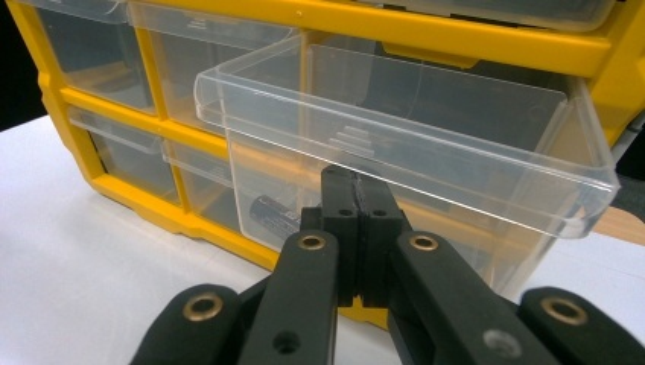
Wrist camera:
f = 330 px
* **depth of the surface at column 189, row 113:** 0.23 m
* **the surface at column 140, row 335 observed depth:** 0.24 m
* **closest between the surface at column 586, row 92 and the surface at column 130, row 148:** the surface at column 586, row 92
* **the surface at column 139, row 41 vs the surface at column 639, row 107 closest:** the surface at column 639, row 107
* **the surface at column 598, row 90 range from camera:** 0.11 m
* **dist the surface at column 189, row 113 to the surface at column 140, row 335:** 0.17 m
